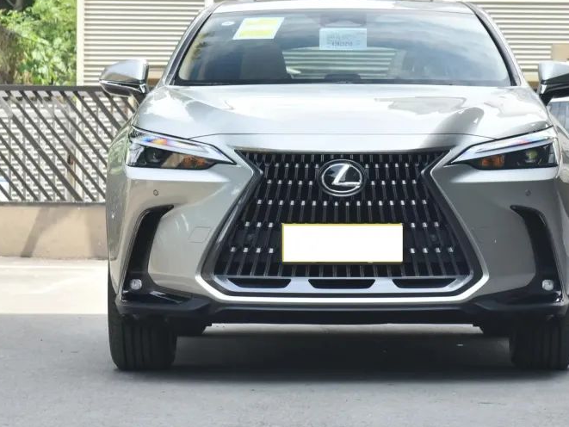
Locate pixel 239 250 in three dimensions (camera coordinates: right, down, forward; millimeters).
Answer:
(-175, 147, 6737)

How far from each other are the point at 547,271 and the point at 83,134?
31.7 feet

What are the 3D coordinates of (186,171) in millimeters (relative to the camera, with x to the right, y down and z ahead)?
(-385, -164, 6761)

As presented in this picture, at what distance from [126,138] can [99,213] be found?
8.73 metres

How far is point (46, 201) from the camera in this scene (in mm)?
15944

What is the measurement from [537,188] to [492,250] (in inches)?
12.3

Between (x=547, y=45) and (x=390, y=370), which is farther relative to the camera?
(x=547, y=45)

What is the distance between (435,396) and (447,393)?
0.09 meters

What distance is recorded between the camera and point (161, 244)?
683cm

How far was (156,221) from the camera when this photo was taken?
6863 millimetres

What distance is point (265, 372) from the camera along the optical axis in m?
7.47

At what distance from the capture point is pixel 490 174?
671cm

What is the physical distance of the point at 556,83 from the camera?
7.93 metres

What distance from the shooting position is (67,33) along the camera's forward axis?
4791 cm

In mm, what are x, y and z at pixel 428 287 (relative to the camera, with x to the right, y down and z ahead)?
(562, 291, 6708)

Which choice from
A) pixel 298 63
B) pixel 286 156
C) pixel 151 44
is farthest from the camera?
pixel 151 44

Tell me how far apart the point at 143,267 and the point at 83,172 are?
915 cm

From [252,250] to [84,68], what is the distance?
19114 mm

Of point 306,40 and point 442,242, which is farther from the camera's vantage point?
point 306,40

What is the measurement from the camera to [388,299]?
6.69m

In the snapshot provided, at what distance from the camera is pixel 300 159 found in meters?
6.68

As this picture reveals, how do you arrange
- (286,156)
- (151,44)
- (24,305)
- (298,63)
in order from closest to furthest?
(286,156) → (298,63) → (24,305) → (151,44)

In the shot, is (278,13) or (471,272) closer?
(471,272)
